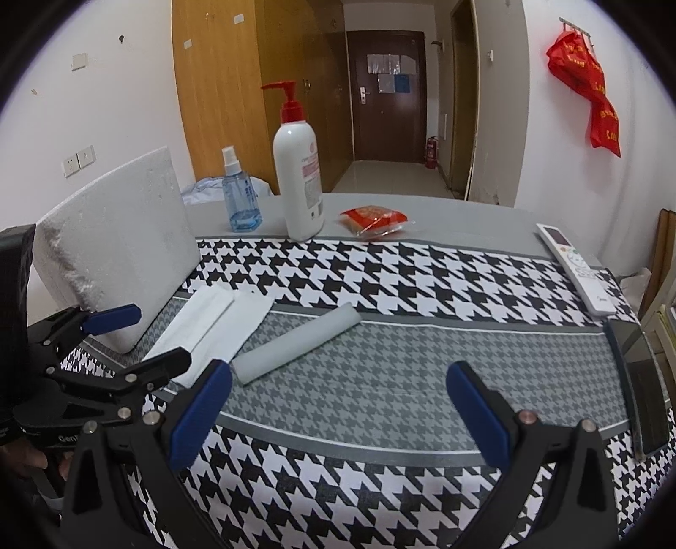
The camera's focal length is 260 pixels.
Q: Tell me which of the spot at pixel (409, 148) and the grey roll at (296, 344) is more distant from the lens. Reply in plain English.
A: The spot at pixel (409, 148) lies farther out.
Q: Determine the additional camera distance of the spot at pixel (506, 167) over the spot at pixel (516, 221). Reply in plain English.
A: 70.5 cm more distance.
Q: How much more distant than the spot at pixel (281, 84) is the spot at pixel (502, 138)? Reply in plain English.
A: Roughly 81.8 cm farther from the camera.
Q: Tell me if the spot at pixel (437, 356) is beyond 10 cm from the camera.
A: Yep.
